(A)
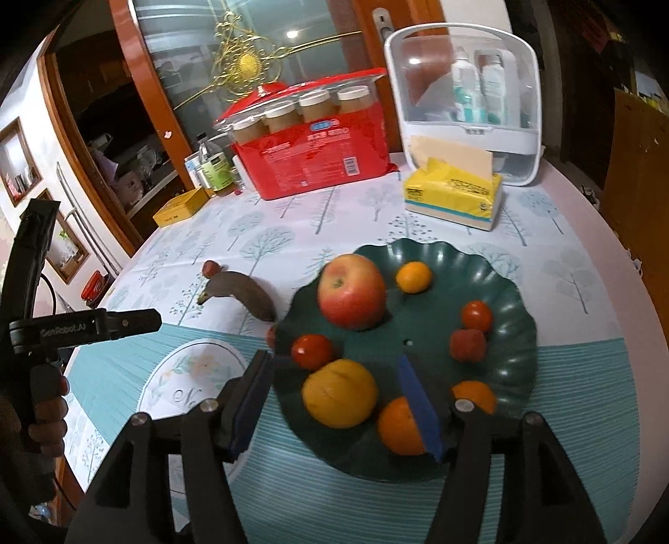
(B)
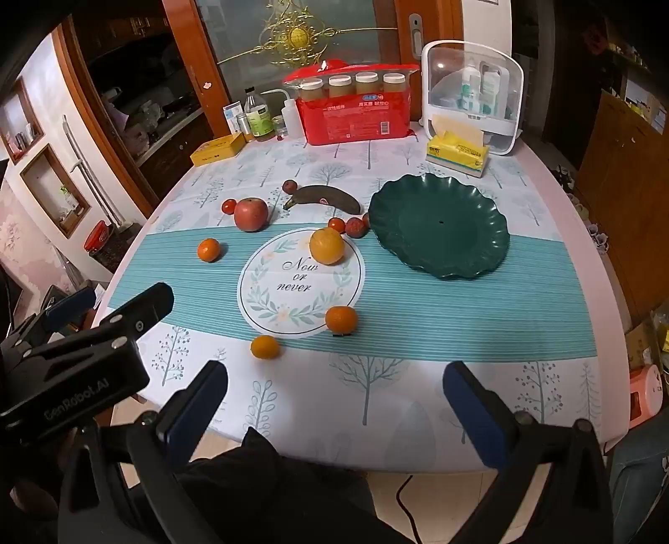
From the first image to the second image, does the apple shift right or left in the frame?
Left.

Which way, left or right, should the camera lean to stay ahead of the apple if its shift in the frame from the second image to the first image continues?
Right.

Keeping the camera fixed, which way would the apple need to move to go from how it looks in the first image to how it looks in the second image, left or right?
Left.

